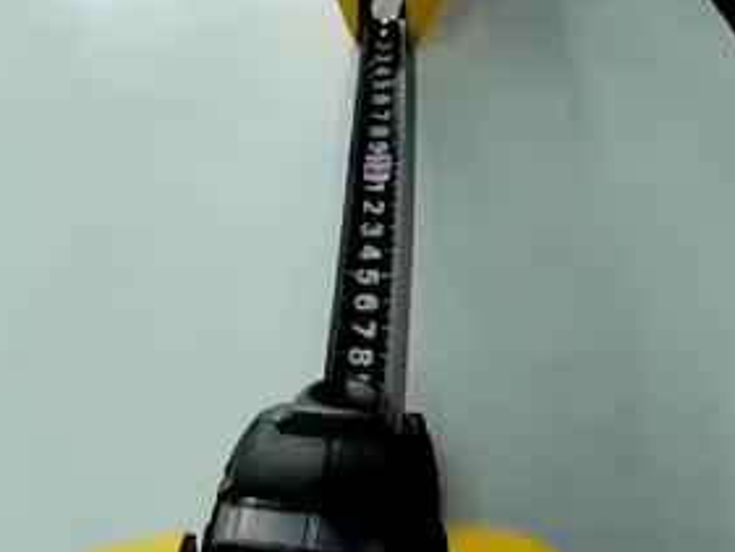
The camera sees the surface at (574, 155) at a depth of 23 centimetres.
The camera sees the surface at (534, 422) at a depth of 17 centimetres.
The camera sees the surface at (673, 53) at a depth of 26 centimetres.
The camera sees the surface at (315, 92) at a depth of 25 centimetres.
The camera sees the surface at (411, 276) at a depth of 20 centimetres.
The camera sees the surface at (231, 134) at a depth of 24 centimetres.
